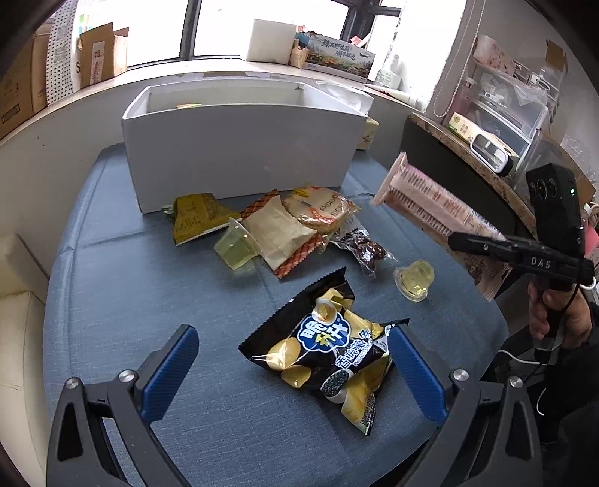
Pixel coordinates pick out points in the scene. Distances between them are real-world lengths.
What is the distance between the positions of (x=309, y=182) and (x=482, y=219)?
22.8 centimetres

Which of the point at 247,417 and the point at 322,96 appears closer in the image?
the point at 247,417

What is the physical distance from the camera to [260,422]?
0.439 feet

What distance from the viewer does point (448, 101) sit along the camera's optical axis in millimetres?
522

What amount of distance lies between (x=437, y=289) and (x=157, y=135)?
358 millimetres

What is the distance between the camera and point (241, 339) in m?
0.171

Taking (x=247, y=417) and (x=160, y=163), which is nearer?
(x=247, y=417)

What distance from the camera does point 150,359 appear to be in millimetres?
72

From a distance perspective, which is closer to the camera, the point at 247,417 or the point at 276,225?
the point at 247,417

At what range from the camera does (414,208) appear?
0.207 metres

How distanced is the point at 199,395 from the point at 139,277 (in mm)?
120

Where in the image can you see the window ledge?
[209,70]

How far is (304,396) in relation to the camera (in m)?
0.152

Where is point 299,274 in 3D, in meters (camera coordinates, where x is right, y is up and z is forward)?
(0.004, -0.014, 0.223)

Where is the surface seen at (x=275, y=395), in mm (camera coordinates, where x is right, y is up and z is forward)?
(-15, -101, 149)

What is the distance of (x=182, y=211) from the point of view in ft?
0.672

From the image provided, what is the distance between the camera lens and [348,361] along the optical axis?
0.138 m

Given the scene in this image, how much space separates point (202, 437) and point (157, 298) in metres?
0.122
